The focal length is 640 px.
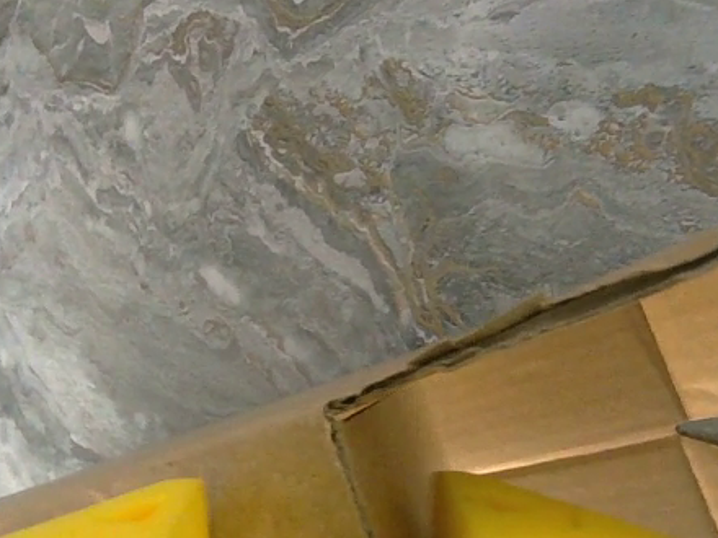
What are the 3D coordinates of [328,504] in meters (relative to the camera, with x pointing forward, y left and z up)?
(0.083, 0.004, -0.031)

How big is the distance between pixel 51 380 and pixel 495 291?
1.112ft

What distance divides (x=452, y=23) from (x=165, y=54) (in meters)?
0.171

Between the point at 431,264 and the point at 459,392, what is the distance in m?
0.051

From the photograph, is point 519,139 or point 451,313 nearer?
point 519,139

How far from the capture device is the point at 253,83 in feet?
0.981

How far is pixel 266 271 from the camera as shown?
0.996 feet

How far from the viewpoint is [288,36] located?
0.934 feet

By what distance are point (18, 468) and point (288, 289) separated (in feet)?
1.069

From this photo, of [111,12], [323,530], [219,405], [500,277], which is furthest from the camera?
[111,12]

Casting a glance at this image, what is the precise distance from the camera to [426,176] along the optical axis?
0.821 feet

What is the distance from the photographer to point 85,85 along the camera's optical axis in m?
0.382

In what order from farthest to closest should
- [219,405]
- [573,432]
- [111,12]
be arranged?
[111,12]
[219,405]
[573,432]

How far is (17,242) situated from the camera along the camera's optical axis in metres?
0.448

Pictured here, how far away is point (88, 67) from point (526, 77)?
277 mm

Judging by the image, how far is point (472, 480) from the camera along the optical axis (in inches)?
3.48

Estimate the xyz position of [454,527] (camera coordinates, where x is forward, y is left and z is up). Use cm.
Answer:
(8.1, -1.2, -3.3)

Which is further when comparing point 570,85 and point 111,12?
point 111,12

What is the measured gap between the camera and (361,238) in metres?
0.270

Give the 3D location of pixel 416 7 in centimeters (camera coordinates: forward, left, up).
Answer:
(24.7, -2.2, 10.1)

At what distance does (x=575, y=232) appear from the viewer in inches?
8.63

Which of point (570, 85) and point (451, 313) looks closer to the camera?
point (570, 85)

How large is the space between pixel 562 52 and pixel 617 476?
139 mm
